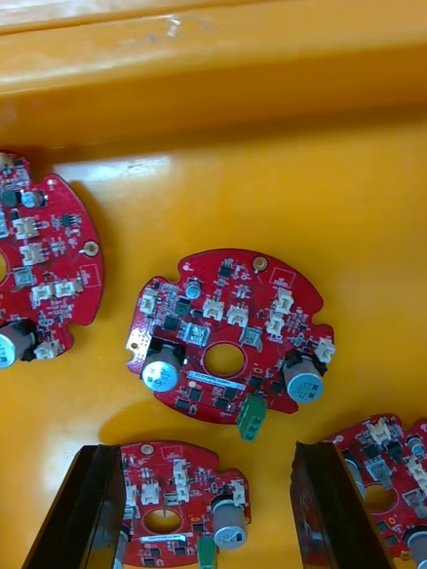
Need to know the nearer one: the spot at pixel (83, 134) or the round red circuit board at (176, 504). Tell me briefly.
The spot at pixel (83, 134) is in front.
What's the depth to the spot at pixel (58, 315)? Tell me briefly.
Roughly 169 mm from the viewpoint.
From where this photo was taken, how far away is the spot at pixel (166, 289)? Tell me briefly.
I'd estimate 168 mm.
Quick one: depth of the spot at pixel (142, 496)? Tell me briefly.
Close to 185 mm.
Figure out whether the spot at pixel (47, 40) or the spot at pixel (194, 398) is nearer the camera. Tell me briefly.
The spot at pixel (47, 40) is the nearer one.
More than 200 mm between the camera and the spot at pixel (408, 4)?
nope
